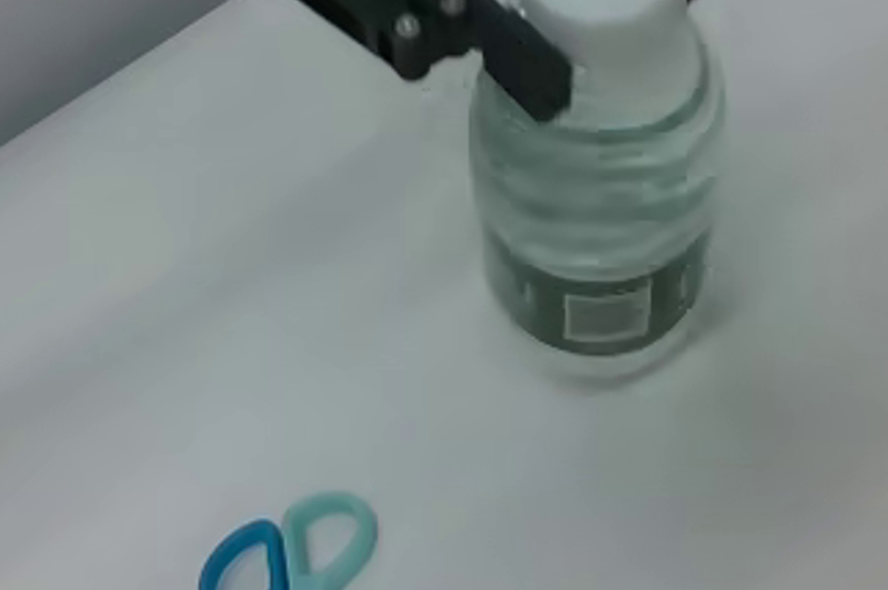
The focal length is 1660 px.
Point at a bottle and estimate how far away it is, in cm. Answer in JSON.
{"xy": [591, 194], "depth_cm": 38.9}
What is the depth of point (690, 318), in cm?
47.3
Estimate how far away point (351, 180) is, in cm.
63.1
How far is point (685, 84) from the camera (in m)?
0.37
